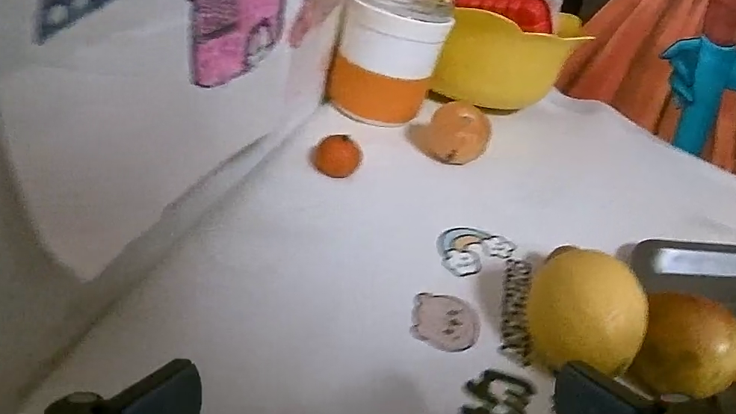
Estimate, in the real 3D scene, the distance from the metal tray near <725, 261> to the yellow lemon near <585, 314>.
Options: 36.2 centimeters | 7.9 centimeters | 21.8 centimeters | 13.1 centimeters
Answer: 21.8 centimeters
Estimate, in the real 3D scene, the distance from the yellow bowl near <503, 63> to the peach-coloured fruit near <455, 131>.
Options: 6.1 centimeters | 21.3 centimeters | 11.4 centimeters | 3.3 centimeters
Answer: 11.4 centimeters
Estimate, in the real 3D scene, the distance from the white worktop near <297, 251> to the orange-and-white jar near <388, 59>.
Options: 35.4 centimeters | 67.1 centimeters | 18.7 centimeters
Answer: 18.7 centimeters
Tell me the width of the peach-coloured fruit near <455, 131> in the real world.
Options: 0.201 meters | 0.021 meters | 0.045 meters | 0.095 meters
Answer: 0.045 meters
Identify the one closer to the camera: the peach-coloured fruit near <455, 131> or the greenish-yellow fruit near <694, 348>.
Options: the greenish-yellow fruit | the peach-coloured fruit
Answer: the greenish-yellow fruit
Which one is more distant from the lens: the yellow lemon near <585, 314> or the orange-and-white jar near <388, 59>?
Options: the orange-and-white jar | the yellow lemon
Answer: the orange-and-white jar
